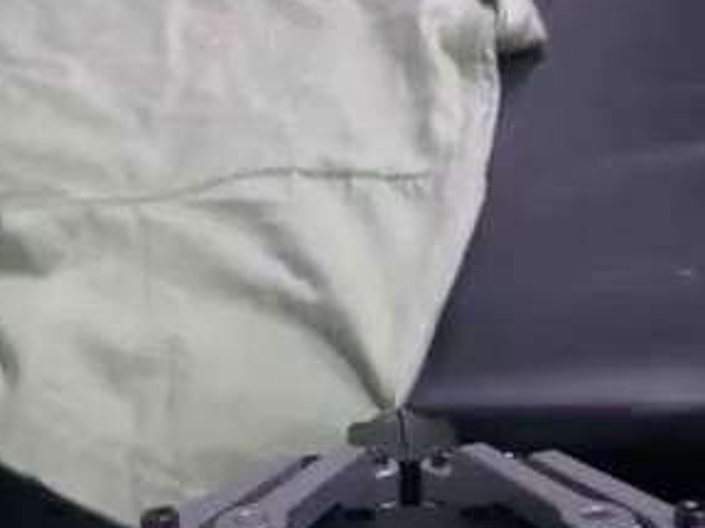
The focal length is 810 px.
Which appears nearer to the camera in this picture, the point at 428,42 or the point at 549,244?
the point at 549,244

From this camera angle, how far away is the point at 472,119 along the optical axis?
353 mm

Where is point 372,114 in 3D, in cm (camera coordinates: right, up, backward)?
(0.9, 6.6, -35.6)

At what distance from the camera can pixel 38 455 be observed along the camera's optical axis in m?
0.260

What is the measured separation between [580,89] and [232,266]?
7.70 inches

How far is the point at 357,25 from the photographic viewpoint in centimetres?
40.0

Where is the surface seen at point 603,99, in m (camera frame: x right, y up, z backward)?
(0.118, 0.078, -0.378)

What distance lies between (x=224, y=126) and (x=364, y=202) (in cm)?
7.8

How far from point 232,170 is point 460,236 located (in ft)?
0.321

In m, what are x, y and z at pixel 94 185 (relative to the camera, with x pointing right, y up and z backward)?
(-0.107, 0.033, -0.335)

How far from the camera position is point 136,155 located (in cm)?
34.5

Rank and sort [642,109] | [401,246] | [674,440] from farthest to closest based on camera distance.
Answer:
[642,109] → [401,246] → [674,440]

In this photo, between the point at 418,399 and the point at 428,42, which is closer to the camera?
the point at 418,399

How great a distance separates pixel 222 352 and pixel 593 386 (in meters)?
0.127

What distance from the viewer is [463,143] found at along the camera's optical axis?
0.343m

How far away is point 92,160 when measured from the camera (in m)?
0.344

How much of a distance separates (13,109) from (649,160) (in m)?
0.288

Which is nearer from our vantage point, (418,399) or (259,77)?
(418,399)

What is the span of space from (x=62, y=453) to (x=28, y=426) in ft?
0.046

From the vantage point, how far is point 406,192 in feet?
1.066

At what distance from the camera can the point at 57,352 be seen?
0.277 metres

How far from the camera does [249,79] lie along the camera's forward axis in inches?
14.88

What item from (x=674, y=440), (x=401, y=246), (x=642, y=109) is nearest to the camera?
(x=674, y=440)
